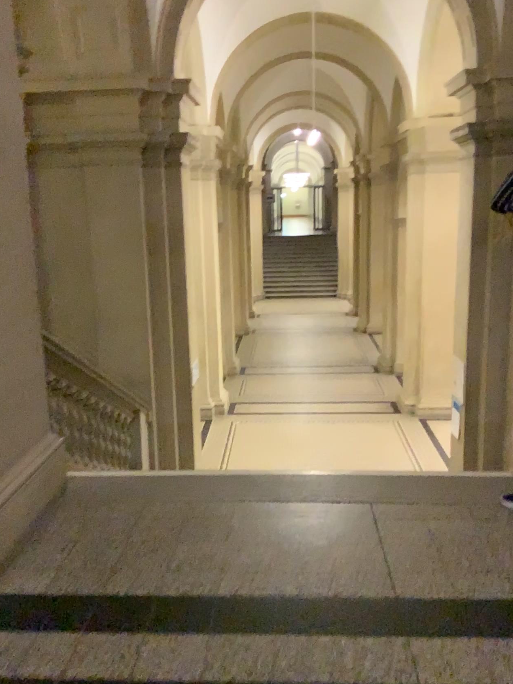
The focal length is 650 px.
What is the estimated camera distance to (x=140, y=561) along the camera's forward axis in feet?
7.96

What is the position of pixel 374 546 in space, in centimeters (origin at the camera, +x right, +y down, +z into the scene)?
(45, 78, 251)

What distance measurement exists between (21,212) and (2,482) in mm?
1079

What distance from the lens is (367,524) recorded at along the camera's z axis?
268 cm

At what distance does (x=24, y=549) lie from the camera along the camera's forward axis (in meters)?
2.50

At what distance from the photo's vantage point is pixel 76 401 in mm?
4635

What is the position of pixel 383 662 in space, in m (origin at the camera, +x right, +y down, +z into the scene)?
(0.36, 0.91, 1.87)

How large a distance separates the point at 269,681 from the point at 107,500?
130 centimetres

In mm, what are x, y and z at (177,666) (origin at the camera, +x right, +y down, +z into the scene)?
(-226, 928, 1884)

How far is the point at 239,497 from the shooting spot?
9.60 feet

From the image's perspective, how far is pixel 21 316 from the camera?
8.72 ft

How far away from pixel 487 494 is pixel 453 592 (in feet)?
2.59

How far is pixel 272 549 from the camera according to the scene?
2.50 meters

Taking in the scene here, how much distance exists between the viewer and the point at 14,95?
263 centimetres

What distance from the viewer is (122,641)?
1.98 m

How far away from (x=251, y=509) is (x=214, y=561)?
437mm
